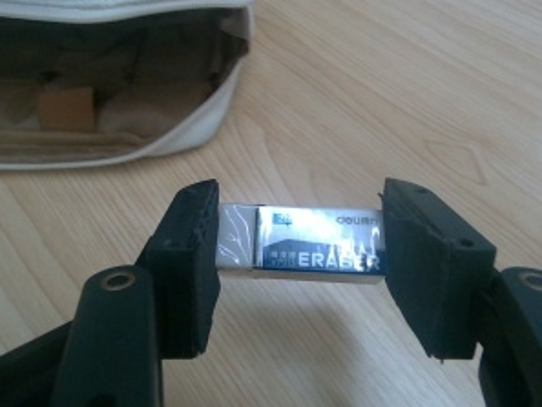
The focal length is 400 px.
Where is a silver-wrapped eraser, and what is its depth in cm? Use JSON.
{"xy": [281, 243], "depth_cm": 8.9}
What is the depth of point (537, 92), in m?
0.197
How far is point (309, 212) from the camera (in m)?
0.090
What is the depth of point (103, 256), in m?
0.159
